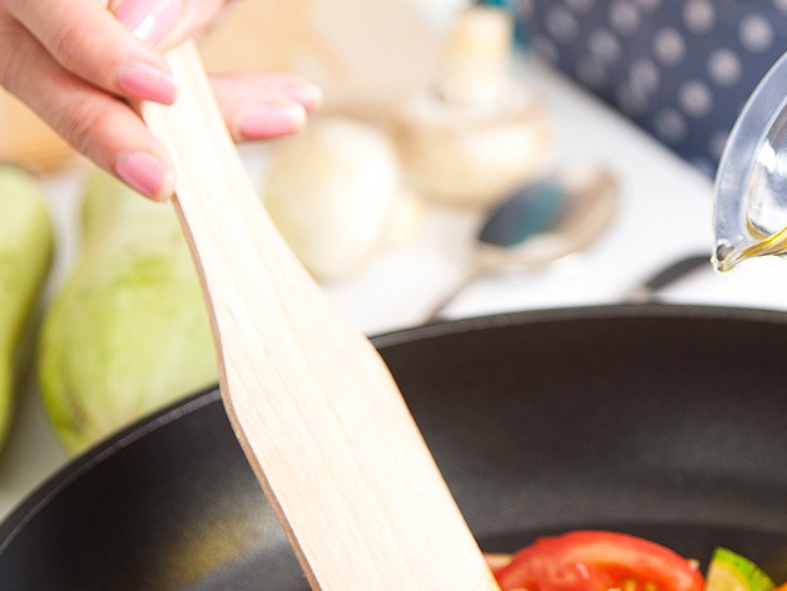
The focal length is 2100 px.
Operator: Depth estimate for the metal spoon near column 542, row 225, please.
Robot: About 31.8 in.
